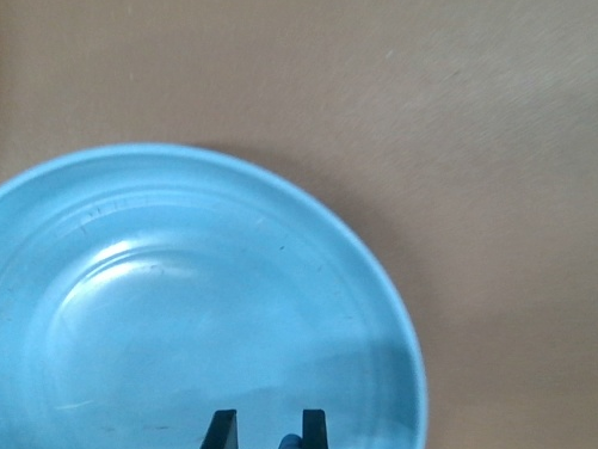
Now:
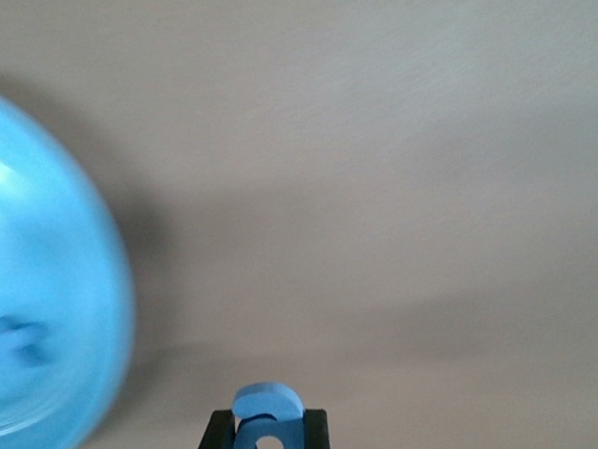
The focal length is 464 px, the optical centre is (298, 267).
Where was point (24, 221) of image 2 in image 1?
[286, 314]
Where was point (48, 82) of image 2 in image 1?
[315, 158]
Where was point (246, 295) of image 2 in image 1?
[529, 386]
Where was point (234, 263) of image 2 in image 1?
[517, 349]
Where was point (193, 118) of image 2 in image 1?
[479, 187]
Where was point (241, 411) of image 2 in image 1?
moved
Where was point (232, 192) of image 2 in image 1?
[519, 269]
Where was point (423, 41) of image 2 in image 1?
out of view
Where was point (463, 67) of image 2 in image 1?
out of view
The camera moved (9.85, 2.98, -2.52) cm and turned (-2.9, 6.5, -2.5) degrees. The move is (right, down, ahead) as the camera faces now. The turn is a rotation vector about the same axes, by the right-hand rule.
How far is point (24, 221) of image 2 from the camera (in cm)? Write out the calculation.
In image 1: (286, 314)
Lens distortion: small
With the camera's turn undone = (286, 314) rotated by (2.9, -6.5, 2.5) degrees = (232, 289)
Shift in x = 232 - 24 = 208 px
Pixels from centre = 232 - 298 = -66 px
Depth = (focal length · move right - pixels from centre · move ahead) / shift = (464 · 9.85 - (-66) · (-2.52)) / 208 = (4570.4 - 166.32) / 208 = 4404.08 / 208 = 21.2 cm
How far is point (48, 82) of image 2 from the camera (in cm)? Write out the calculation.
In image 1: (315, 158)
Lens distortion: small
With the camera's turn undone = (315, 158) rotated by (2.9, -6.5, 2.5) degrees = (268, 132)
Shift in x = 268 - 48 = 220 px
Pixels from centre = 268 - 298 = -30 px
Depth = (focal length · move right - pixels from centre · move ahead) / shift = (464 · 9.85 - (-30) · (-2.52)) / 220 = (4570.4 - 75.6) / 220 = 4494.8 / 220 = 20.4 cm
